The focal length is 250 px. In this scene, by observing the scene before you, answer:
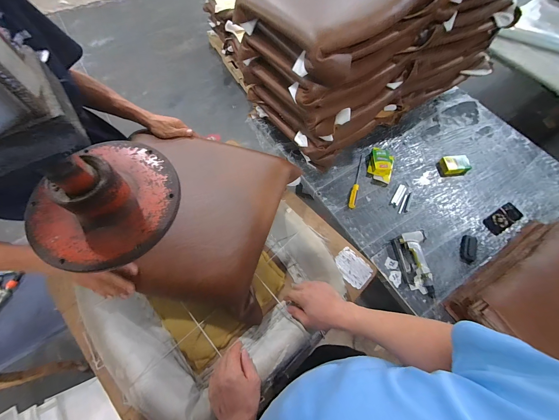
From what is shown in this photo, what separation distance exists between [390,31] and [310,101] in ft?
0.98

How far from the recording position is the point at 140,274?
55.8 centimetres

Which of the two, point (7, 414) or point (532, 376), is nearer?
point (532, 376)

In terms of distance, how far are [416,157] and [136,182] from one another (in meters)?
1.24

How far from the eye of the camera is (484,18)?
95.8 centimetres

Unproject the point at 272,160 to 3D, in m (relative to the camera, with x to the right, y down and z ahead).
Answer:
(-0.019, -0.135, 0.678)

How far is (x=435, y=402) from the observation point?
227 millimetres

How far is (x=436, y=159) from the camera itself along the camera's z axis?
117.2 centimetres

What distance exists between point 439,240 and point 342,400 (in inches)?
37.35

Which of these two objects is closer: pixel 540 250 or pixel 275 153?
pixel 540 250

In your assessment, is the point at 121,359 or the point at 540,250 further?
the point at 540,250

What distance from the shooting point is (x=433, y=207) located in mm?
1077

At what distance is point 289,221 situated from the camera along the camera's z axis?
2.204ft

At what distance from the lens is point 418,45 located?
2.748 feet

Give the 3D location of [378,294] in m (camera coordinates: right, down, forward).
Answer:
(0.606, 0.518, 1.541)

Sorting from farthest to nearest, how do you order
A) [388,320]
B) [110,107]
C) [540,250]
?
[540,250] > [110,107] > [388,320]

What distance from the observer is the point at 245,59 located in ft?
3.10

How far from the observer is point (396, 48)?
0.81m

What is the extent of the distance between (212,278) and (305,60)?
633mm

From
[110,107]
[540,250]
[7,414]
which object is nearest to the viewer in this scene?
[110,107]

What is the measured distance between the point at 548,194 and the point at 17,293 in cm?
218.6

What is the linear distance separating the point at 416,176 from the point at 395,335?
89.2 cm

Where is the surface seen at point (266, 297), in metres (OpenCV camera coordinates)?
(-0.034, 0.223, 0.641)
